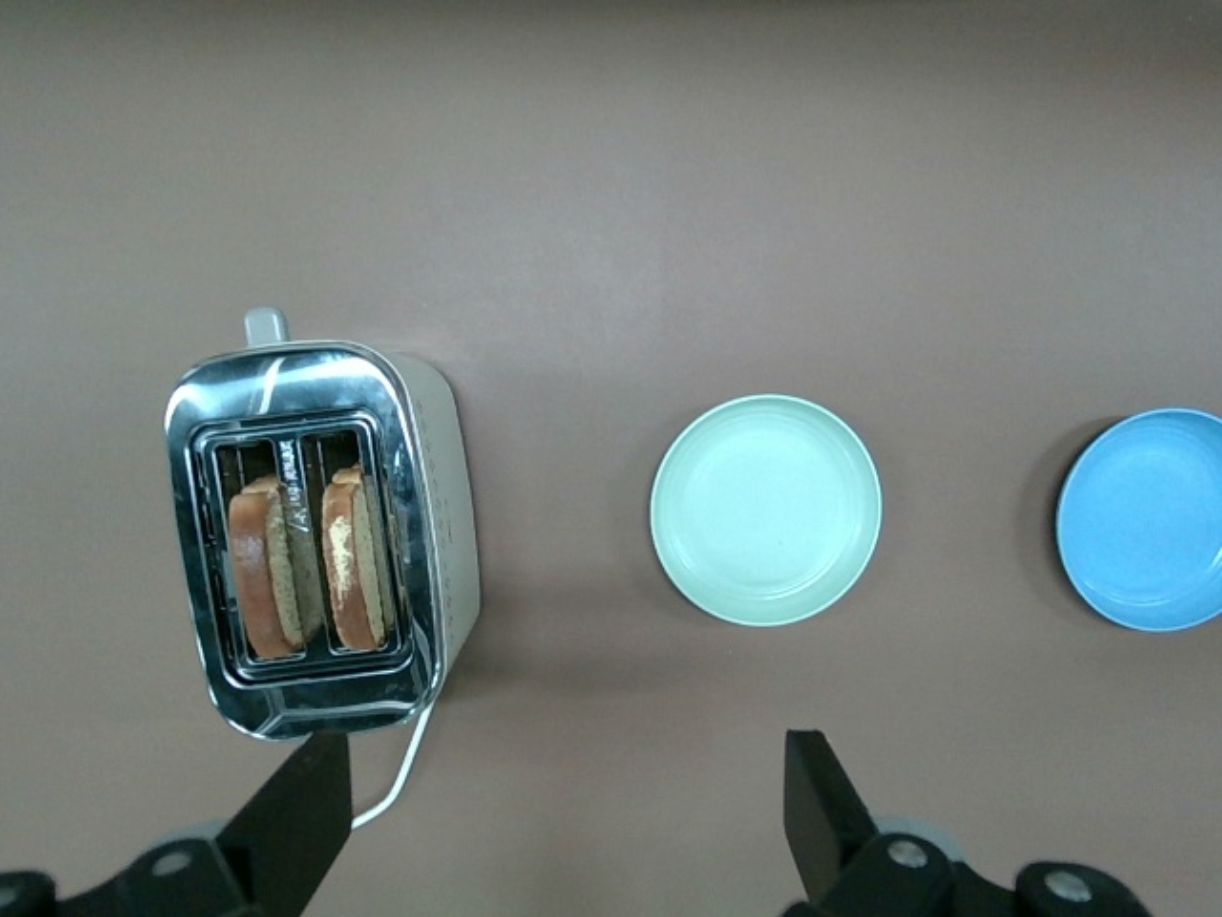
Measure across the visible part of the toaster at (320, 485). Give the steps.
Actual size ≈ 24.4 cm
Edge pixels: (300, 342), (355, 730)
Size in the image = √((355 - 300)² + (730 - 342)²) = 392 px
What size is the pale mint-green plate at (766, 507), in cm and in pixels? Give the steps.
Actual size ≈ 19.7 cm
Edge pixels: (766, 396), (766, 625)
Size in the image = 625 - 396 = 229 px
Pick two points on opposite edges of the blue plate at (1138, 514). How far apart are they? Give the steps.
Actual size ≈ 19.0 cm
Edge pixels: (1138, 415), (1138, 629)
Size in the image = 629 - 415 = 214 px
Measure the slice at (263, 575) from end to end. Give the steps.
Actual size ≈ 10.3 cm
Edge pixels: (250, 484), (276, 658)
Size in the image = √((276 - 250)² + (658 - 484)²) = 176 px
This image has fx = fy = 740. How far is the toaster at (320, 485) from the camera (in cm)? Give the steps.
Distance = focal length × actual size / size in the image = 740 × 24.4 / 392 = 46.1 cm
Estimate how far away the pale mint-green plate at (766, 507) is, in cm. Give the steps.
Distance = focal length × actual size / size in the image = 740 × 19.7 / 229 = 63.7 cm
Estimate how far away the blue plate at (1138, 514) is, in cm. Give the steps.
Distance = focal length × actual size / size in the image = 740 × 19.0 / 214 = 65.7 cm
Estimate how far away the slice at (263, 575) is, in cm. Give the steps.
Distance = focal length × actual size / size in the image = 740 × 10.3 / 176 = 43.3 cm
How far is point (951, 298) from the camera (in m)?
0.639
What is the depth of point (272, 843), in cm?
11.7
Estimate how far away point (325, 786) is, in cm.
13.7
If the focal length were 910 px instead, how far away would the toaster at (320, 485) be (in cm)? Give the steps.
Distance = focal length × actual size / size in the image = 910 × 24.4 / 392 = 56.6 cm
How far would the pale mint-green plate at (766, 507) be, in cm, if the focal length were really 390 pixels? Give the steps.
Distance = focal length × actual size / size in the image = 390 × 19.7 / 229 = 33.6 cm
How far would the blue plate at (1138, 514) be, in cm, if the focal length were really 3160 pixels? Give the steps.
Distance = focal length × actual size / size in the image = 3160 × 19.0 / 214 = 280.6 cm
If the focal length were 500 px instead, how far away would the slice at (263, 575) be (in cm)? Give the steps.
Distance = focal length × actual size / size in the image = 500 × 10.3 / 176 = 29.3 cm
